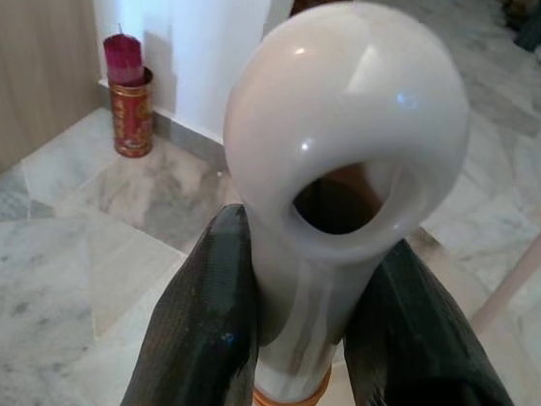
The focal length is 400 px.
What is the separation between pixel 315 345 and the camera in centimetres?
7.8

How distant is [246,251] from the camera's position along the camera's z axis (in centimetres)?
7.0

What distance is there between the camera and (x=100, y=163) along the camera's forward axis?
41.00 inches

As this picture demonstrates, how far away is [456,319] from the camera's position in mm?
64

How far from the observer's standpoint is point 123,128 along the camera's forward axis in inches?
39.24

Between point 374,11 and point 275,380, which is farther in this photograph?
point 275,380

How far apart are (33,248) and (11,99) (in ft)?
1.11

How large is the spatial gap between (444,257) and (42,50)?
1175 millimetres

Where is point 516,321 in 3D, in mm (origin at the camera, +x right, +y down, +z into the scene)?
(663, 318, 1071)

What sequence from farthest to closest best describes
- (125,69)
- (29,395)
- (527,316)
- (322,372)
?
1. (527,316)
2. (125,69)
3. (29,395)
4. (322,372)

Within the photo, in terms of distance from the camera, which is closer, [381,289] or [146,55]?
[381,289]

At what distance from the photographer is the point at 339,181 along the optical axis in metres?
0.06

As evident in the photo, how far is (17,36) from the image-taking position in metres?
0.82

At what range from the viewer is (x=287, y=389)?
0.09 metres

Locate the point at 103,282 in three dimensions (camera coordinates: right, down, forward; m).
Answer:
(-0.366, 0.174, 0.865)

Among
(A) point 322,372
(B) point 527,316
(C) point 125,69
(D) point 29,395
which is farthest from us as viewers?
(B) point 527,316

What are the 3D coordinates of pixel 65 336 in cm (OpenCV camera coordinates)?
(-41.3, 26.9, 79.5)

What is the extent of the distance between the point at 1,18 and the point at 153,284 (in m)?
0.63

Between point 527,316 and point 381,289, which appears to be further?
point 527,316

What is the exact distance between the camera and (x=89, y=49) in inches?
40.02

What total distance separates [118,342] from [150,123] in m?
0.54

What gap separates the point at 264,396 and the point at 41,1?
100.0 cm

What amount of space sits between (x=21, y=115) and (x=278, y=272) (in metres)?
1.06
